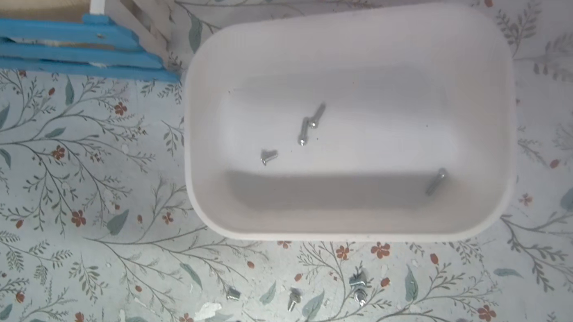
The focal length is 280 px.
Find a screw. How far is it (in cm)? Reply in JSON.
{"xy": [442, 175], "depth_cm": 25.7}
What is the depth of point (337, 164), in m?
0.275
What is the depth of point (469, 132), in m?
0.237
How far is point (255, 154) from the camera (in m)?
0.288
